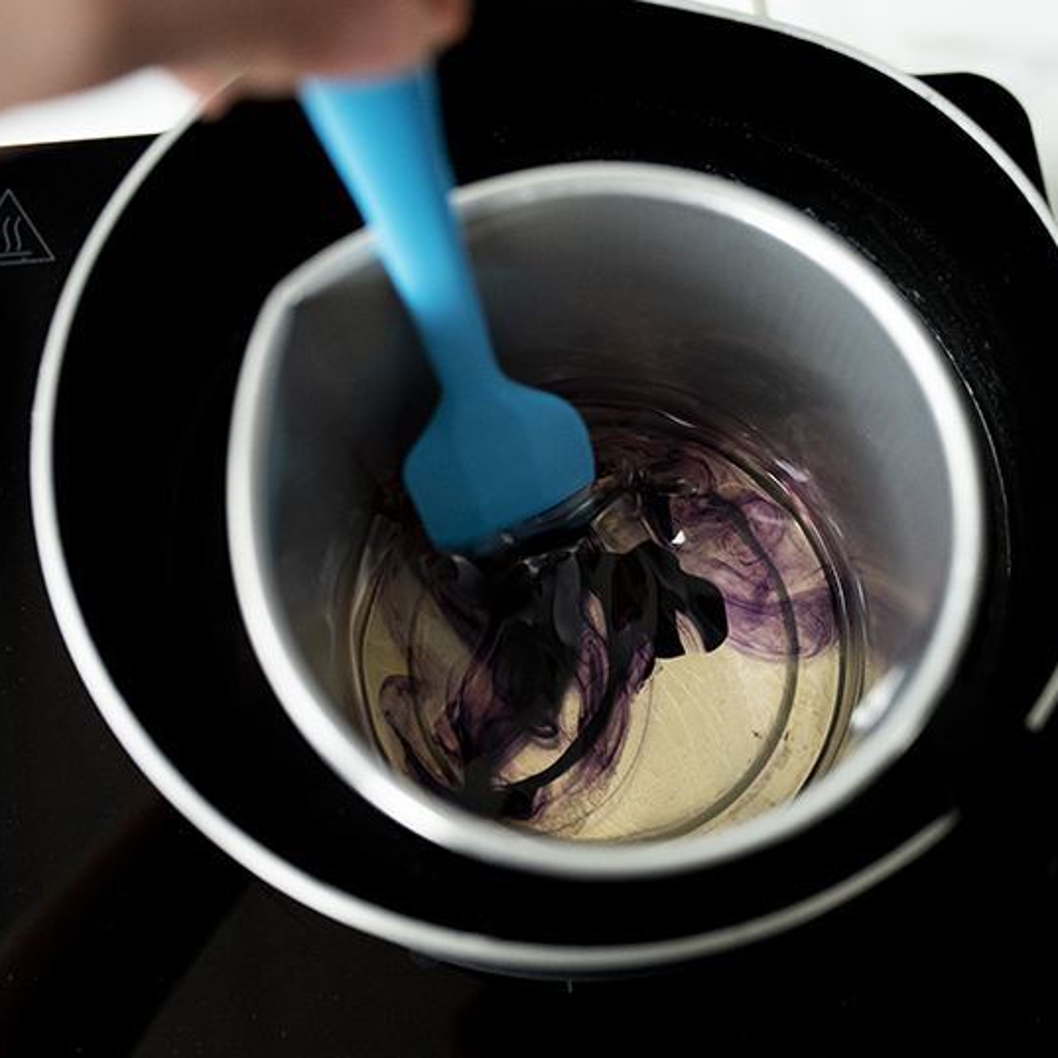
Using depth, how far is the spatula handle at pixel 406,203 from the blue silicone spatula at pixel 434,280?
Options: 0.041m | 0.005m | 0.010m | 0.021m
0.021m
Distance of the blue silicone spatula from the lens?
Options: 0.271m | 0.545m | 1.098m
0.271m
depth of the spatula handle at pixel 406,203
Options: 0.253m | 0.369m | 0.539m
0.253m
